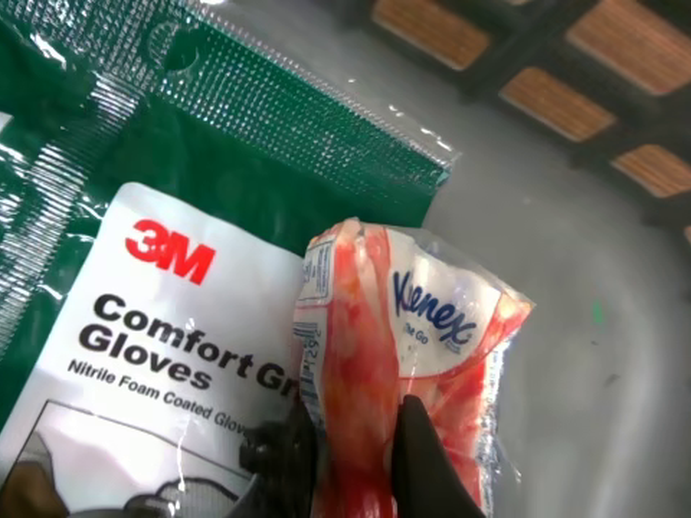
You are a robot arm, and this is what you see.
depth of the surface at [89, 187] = 9.0 cm
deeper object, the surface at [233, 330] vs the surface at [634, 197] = the surface at [634, 197]
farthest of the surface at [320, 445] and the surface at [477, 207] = the surface at [477, 207]
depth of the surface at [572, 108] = 10.6 cm
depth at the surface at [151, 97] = 9.7 cm
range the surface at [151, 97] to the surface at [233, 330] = 5.1 cm
